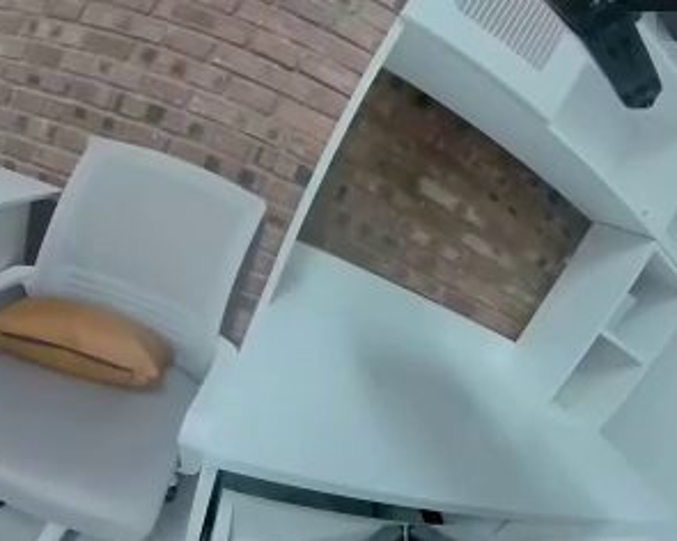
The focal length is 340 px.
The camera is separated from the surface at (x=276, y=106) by 78 centimetres.
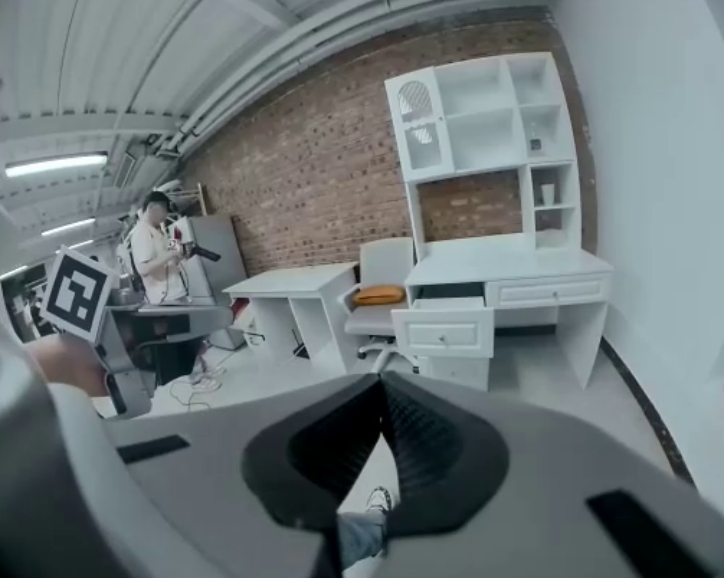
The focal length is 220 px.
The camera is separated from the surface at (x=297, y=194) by 179 centimetres.
